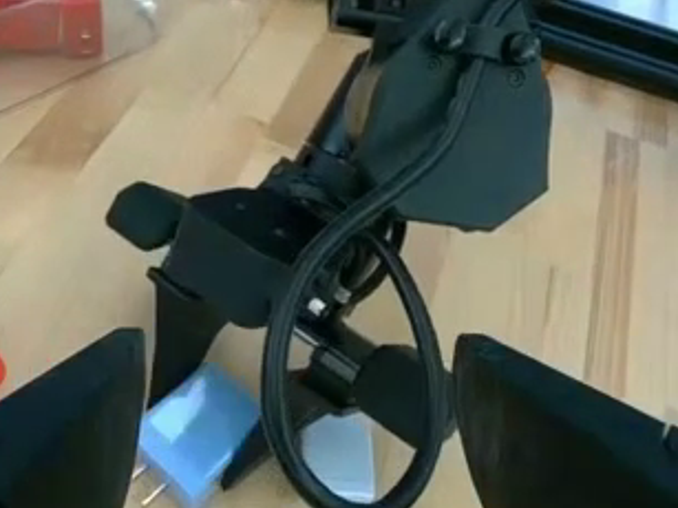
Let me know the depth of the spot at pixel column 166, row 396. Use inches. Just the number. 13.5
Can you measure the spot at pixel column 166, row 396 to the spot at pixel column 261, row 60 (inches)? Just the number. 11.9
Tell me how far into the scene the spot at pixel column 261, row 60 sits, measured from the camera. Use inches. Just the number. 21.7
